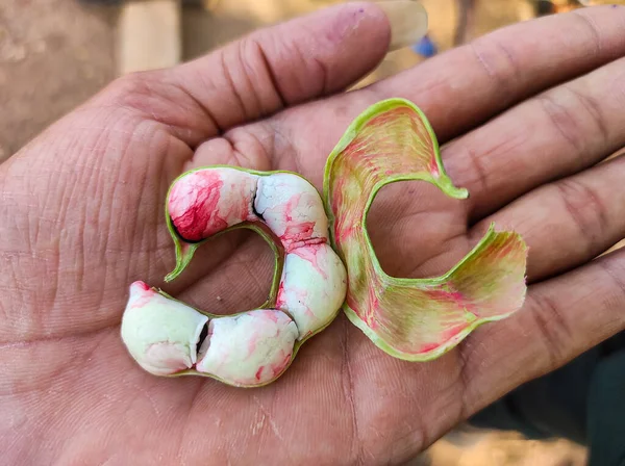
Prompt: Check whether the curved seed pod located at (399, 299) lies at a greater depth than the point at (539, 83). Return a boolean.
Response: false

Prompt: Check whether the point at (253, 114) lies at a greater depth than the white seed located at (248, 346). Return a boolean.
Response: true

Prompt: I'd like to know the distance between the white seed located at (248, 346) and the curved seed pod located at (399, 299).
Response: approximately 3.8 centimeters

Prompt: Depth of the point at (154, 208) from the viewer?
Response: approximately 24.0 centimeters

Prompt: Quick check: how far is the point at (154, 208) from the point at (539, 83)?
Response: approximately 11.9 centimeters

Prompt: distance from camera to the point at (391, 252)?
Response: approximately 24.5 centimeters

